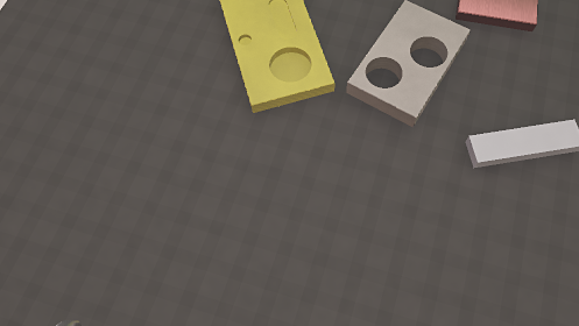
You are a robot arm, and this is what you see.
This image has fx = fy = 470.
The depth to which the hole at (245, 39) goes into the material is 0.005 metres.
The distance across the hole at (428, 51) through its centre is 0.036 metres.
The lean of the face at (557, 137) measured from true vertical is 90°.
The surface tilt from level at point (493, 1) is 0°.
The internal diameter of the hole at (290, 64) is 0.040 metres.
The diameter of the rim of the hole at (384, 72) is 0.035 metres.
